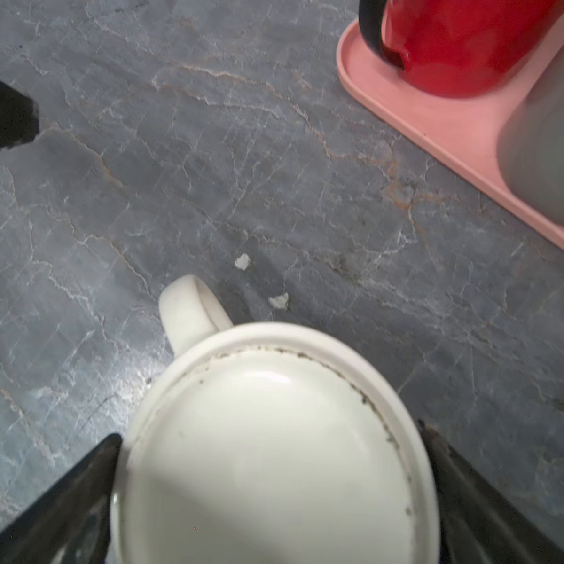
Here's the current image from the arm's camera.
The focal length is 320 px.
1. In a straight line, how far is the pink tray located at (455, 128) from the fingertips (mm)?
189 millimeters.
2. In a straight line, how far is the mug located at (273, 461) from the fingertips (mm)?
21 millimeters.
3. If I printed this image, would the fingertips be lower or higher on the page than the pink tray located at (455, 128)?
Lower.
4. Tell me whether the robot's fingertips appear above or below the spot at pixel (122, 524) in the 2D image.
Above.
